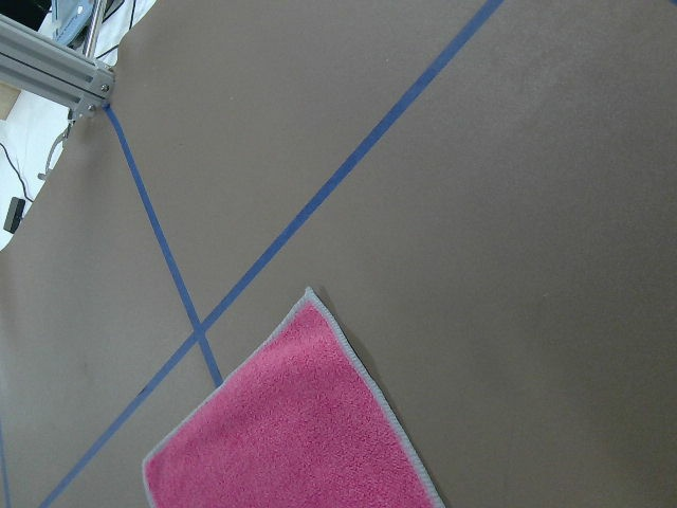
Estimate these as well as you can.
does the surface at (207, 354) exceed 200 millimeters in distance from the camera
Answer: Yes
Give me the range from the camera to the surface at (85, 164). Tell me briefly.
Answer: The camera is 631 millimeters from the surface at (85, 164).
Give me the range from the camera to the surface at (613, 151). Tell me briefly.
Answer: Roughly 256 millimeters from the viewpoint.
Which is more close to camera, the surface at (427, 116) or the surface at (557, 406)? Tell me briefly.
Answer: The surface at (557, 406).
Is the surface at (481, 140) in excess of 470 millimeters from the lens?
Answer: No
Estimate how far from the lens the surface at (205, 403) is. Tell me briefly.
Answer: Roughly 403 millimeters.
